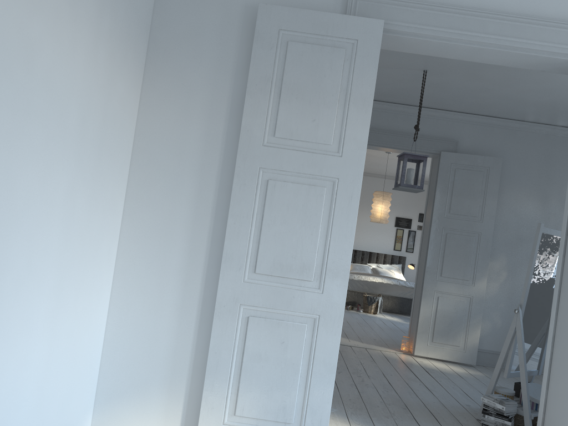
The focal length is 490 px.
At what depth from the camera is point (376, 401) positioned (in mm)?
3718

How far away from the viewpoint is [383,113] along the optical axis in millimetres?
5686

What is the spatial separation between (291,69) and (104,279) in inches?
57.2

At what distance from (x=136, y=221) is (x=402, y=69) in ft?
9.85

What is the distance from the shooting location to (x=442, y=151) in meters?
5.60

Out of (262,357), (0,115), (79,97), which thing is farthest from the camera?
(262,357)

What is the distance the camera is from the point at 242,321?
100 inches

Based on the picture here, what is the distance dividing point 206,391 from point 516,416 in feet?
8.10

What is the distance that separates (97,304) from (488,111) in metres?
4.62

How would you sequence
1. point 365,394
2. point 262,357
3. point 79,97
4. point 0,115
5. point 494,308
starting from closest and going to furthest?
1. point 0,115
2. point 79,97
3. point 262,357
4. point 365,394
5. point 494,308

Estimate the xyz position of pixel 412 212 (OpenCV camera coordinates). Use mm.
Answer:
(2950, -226, 11250)

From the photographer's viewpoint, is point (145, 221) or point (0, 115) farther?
point (145, 221)

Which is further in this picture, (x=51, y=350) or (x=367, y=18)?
(x=367, y=18)

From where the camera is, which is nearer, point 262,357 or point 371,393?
point 262,357

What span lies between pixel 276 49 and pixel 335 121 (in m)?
0.49

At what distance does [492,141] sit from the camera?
5.67 meters

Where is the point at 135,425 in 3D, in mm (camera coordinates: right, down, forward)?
(-789, 1080, 2607)

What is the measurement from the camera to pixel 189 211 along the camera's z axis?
2.64 metres

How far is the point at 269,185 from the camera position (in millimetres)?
2564

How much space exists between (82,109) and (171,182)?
28.8 inches

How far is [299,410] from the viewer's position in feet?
8.34

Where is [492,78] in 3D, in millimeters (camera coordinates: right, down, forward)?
(1877, -1294, 4432)

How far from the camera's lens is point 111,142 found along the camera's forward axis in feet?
7.66
